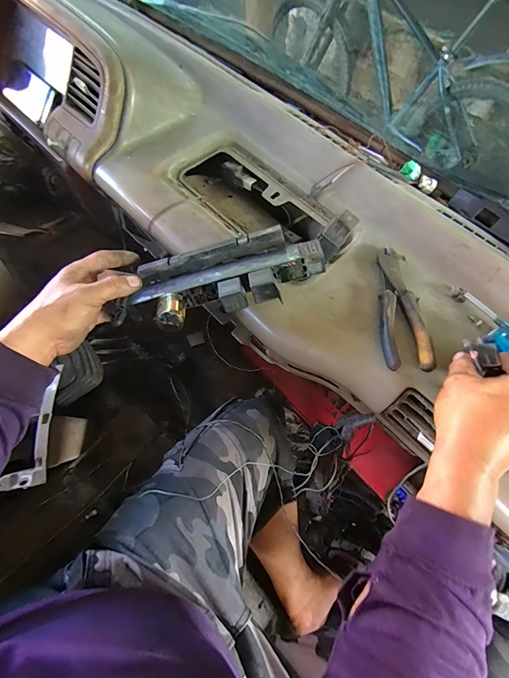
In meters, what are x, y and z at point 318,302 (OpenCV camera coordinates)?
(0.080, -0.045, 0.416)

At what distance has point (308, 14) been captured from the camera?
1701mm

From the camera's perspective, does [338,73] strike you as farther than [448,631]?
Yes

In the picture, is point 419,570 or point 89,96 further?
point 89,96

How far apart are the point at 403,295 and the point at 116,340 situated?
2.080 ft

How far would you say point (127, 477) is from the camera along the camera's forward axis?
0.572 m

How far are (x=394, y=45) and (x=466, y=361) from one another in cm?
186.6

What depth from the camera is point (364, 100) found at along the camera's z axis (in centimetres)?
173.6

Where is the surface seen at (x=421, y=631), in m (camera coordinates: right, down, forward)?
(0.123, 0.216, 0.245)

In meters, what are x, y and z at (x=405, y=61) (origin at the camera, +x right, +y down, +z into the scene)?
(0.706, -1.295, 1.551)

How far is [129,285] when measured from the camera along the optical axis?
14.85 inches

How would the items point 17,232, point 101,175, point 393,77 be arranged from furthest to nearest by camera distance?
point 393,77, point 17,232, point 101,175

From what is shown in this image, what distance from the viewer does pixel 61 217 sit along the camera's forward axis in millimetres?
1161

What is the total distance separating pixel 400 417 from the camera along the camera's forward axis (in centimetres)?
38.8

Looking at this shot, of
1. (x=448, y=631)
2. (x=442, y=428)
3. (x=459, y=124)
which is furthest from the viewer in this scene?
(x=459, y=124)

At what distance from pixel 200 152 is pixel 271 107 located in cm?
12.9

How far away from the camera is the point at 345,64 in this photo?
1.681 meters

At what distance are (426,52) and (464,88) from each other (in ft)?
0.956

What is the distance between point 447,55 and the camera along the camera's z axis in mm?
1303

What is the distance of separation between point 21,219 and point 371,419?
1.173 meters

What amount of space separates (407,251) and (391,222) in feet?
0.146

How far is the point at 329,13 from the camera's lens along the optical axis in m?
1.502

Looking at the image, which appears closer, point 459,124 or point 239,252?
point 239,252
